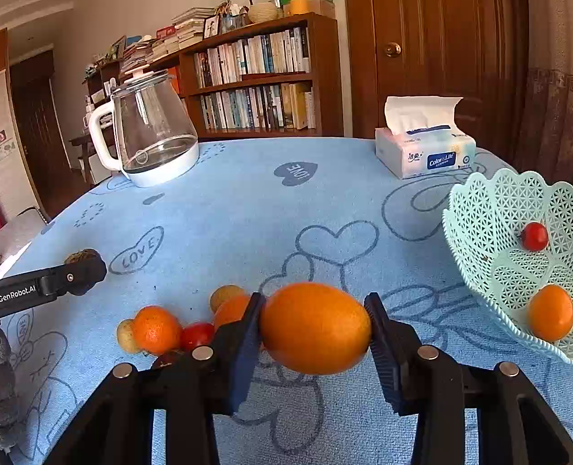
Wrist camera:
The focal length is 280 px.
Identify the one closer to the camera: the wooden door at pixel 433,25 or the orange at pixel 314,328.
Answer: I'd say the orange.
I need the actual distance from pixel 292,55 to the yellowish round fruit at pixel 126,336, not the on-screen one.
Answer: Looks like 1197 mm.
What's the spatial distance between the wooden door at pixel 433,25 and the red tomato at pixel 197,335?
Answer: Approximately 1268 mm.
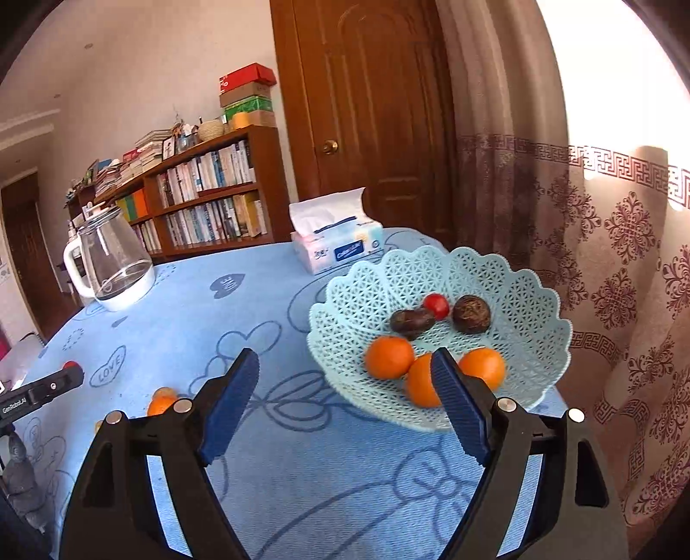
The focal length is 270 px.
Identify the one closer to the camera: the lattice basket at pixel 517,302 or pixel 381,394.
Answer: I'd say pixel 381,394.
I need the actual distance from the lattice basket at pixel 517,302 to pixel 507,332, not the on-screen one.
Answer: Looks like 32 mm.
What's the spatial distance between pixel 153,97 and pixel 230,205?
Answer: Approximately 1023 mm.
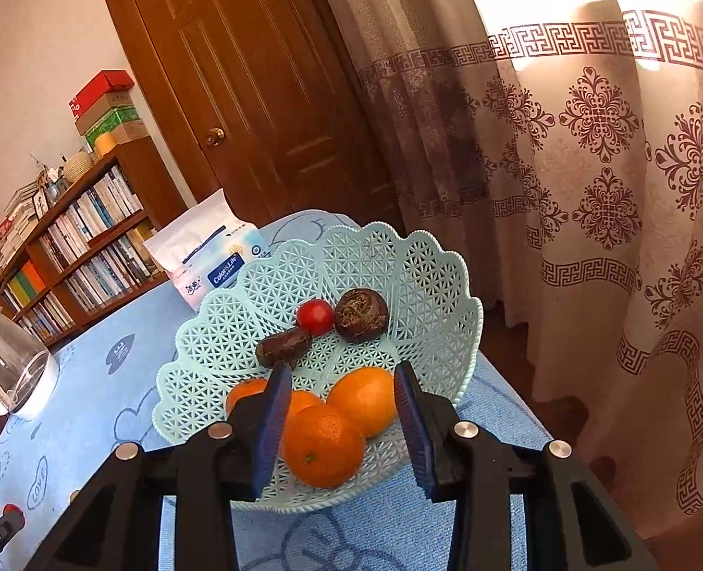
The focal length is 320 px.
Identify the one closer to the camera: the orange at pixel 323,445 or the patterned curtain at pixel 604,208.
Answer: I'd say the orange.
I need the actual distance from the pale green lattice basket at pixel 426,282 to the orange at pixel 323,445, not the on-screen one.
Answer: Looks like 126 mm.
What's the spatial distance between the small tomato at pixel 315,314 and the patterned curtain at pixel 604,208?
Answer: Approximately 489 mm.
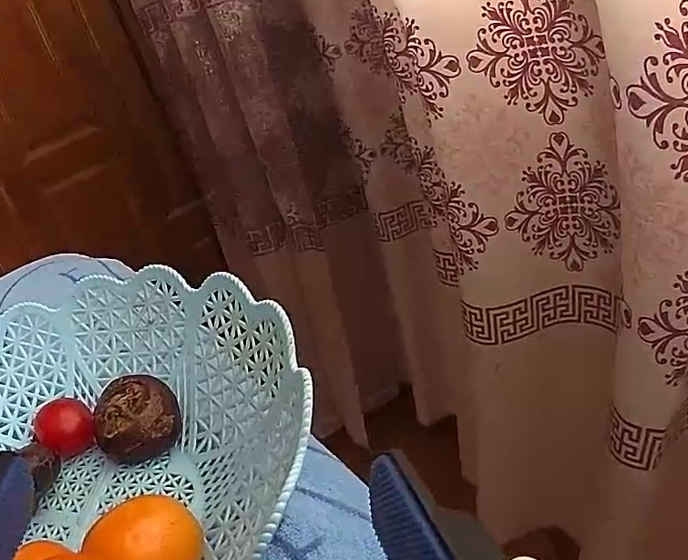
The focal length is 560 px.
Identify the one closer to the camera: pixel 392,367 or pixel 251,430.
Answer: I'd say pixel 251,430.
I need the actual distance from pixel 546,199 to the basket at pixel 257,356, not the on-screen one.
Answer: Looks like 417 mm.
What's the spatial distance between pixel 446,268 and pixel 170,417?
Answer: Approximately 529 mm.
